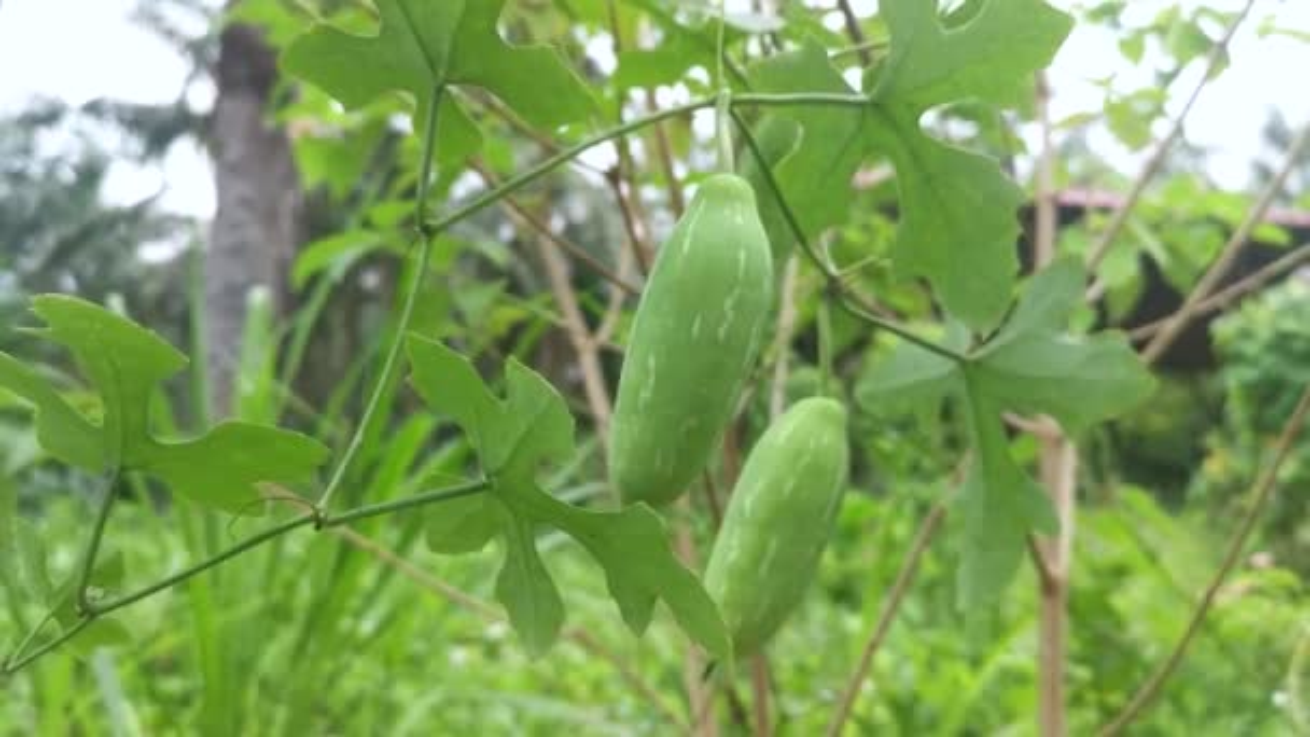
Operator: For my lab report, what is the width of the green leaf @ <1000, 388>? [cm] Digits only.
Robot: 5.2
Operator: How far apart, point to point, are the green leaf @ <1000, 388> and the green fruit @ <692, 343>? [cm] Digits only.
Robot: 12.7
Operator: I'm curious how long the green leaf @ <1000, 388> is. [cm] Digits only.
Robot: 7.4
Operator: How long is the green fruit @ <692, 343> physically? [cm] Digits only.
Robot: 5.3
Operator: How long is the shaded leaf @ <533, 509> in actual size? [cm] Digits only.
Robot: 7.4
